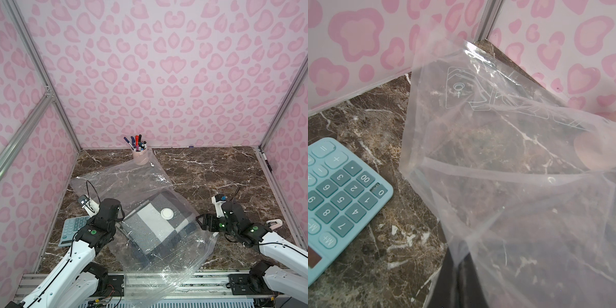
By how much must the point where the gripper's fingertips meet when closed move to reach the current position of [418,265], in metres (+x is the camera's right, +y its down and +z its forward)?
(-0.050, 0.073, 0.109)

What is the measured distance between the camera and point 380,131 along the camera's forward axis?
0.268 meters

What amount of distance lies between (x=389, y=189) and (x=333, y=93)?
0.688 feet

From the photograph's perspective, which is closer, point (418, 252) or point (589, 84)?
point (418, 252)

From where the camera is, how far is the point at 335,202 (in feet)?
0.619

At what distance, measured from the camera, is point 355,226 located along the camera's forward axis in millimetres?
187

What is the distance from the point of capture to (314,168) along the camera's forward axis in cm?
19.7

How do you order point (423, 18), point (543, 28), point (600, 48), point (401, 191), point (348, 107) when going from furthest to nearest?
point (543, 28), point (600, 48), point (423, 18), point (348, 107), point (401, 191)

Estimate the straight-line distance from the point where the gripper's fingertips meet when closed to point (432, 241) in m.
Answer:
0.141

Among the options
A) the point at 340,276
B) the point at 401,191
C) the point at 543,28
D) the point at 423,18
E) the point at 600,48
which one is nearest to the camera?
the point at 340,276

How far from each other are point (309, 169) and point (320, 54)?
165 mm

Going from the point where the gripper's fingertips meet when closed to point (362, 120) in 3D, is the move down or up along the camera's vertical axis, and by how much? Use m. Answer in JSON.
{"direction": "up", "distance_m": 0.100}

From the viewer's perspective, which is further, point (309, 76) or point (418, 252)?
point (309, 76)

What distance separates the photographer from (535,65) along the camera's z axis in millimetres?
494

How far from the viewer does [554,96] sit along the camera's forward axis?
1.662 ft

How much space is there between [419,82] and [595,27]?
15.82 inches

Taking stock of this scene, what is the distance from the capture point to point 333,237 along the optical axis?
0.173 m

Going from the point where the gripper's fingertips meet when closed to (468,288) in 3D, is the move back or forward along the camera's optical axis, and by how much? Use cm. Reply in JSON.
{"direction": "back", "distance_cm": 3.2}

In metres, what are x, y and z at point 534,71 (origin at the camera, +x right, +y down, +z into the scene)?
(0.210, -0.225, 0.504)

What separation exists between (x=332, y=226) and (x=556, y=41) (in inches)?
22.30

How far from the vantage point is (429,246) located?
0.711 ft

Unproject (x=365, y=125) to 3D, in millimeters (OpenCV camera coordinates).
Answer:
(-150, -42, 264)

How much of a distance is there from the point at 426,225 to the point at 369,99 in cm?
21.4

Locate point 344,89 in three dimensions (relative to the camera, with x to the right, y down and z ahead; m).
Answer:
(-0.214, -0.111, 0.310)

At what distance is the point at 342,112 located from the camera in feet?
0.858

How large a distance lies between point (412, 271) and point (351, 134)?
195 millimetres

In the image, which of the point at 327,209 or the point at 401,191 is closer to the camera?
the point at 327,209
